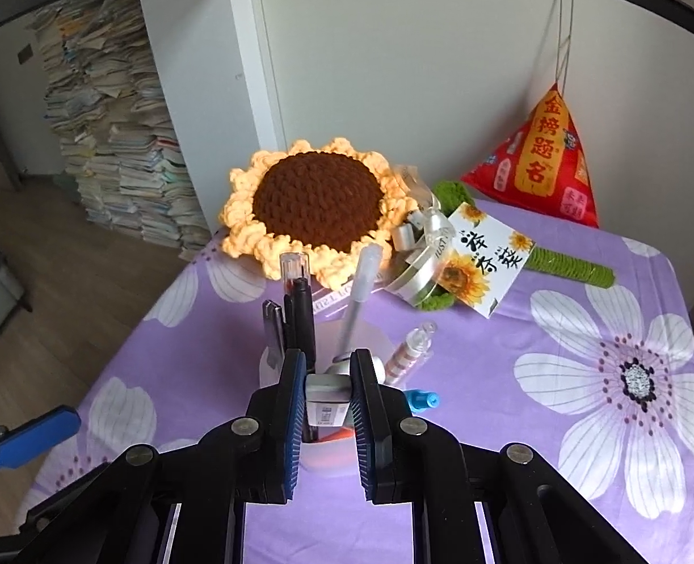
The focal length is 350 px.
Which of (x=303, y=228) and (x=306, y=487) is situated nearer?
(x=306, y=487)

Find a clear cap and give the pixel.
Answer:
(294,265)

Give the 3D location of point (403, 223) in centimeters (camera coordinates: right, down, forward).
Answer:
(5.5, -5.5, 32.9)

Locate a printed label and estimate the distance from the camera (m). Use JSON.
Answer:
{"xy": [327, 401], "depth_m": 0.116}

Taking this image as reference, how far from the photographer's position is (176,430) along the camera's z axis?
9.30 inches

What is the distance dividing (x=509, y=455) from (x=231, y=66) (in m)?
0.671

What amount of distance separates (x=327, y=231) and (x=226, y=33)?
460 millimetres

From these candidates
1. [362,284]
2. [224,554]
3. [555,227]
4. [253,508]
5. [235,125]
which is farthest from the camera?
[235,125]

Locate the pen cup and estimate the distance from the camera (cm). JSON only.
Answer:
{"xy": [324, 458], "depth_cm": 18.1}

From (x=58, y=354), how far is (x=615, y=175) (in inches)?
63.37

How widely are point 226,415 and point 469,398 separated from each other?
0.618 feet

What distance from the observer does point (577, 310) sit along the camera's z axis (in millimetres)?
291

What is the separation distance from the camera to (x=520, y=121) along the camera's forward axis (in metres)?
0.491

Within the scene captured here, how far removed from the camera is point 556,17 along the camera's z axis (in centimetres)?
34.0

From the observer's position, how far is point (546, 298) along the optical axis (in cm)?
30.4

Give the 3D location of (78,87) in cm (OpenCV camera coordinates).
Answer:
(-89.0, -64.7, 77.1)

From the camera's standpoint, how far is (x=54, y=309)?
1.022 meters

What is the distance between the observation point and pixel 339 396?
4.52 inches

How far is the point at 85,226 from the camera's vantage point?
4.468 feet

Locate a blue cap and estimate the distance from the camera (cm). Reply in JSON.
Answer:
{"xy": [422, 399], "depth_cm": 13.1}

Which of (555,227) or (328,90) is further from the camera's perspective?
(328,90)
